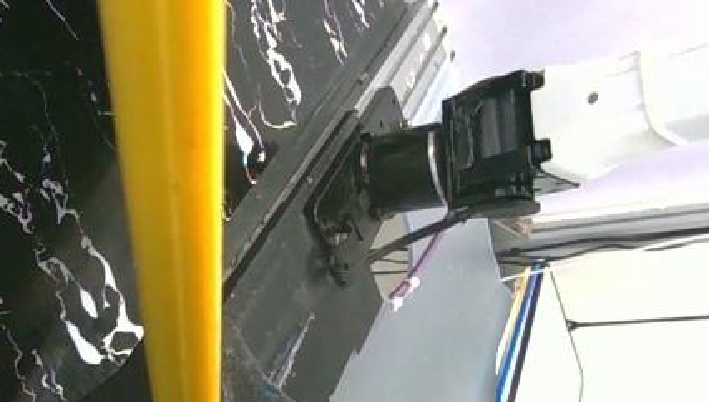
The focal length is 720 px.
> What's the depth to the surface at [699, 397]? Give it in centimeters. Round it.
300 centimeters
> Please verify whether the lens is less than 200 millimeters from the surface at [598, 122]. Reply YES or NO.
NO
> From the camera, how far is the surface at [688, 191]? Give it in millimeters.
834 millimeters
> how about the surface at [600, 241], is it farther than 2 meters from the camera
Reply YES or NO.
NO
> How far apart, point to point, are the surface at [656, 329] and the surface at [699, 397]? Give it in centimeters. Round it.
44 centimeters
